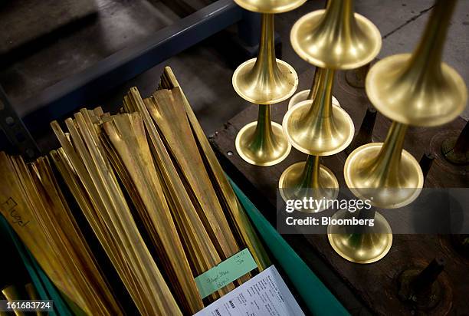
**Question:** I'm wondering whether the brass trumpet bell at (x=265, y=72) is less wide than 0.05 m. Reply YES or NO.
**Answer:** NO

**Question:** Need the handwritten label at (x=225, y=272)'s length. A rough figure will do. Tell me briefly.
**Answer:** About 0.11 m.

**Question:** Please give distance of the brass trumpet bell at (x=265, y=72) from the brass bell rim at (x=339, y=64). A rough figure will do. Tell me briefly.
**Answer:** Close to 0.24 m.

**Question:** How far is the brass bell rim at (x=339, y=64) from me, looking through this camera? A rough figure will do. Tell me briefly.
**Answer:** About 0.97 m.

